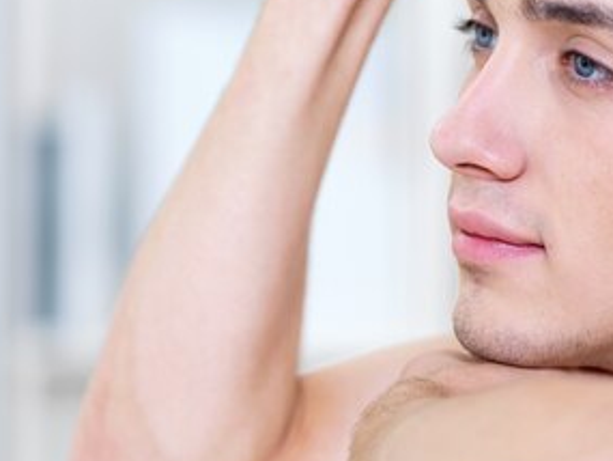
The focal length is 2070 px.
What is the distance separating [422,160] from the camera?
2.81 meters

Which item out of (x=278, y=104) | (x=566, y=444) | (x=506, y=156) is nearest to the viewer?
(x=566, y=444)

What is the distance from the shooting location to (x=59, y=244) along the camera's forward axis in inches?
113

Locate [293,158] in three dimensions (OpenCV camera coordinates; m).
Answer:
(-0.01, -0.05, 1.49)

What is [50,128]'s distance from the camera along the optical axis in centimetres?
286

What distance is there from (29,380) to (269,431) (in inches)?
55.2

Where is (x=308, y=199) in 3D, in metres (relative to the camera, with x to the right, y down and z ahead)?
(0.00, -0.02, 1.51)

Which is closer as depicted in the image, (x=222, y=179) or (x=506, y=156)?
(x=506, y=156)

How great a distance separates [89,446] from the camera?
1531mm

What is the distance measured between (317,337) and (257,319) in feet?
4.61

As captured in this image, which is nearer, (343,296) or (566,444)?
(566,444)

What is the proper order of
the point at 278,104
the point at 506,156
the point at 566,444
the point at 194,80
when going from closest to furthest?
the point at 566,444 < the point at 506,156 < the point at 278,104 < the point at 194,80

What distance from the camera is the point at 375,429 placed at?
1.10m

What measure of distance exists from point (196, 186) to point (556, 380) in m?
0.58

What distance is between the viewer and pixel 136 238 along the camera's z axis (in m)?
2.90

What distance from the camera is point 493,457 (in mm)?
904

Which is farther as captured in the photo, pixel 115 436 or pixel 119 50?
pixel 119 50

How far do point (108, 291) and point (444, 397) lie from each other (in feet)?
5.89

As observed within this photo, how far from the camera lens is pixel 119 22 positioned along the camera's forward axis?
3162mm

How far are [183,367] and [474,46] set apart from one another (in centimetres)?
34

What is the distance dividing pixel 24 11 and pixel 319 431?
158 cm

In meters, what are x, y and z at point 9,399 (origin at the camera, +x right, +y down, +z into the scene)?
(-0.39, 0.22, 2.74)

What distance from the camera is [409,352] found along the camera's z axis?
152 cm
